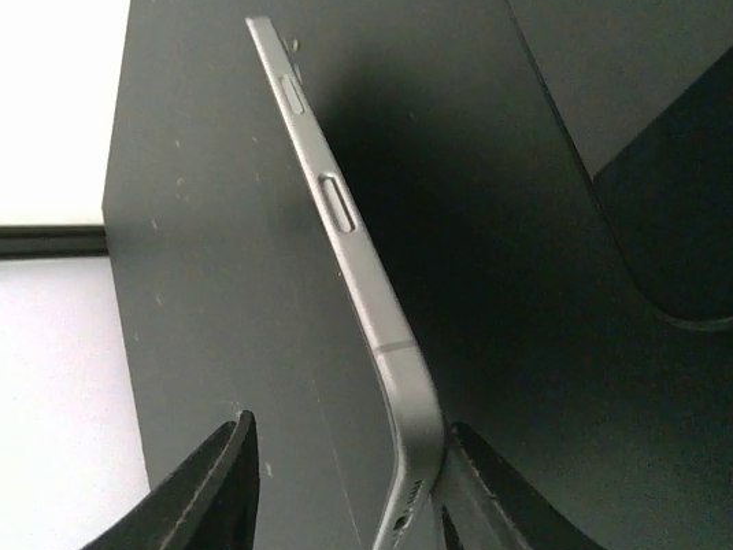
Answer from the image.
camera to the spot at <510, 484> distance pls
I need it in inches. 2.7 inches
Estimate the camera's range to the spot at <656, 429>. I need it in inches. 3.7 inches
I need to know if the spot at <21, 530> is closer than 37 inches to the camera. Yes
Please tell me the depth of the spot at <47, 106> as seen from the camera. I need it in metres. 0.466 metres
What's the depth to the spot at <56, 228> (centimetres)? 59.2 centimetres
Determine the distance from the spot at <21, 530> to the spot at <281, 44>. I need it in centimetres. 50.4 centimetres
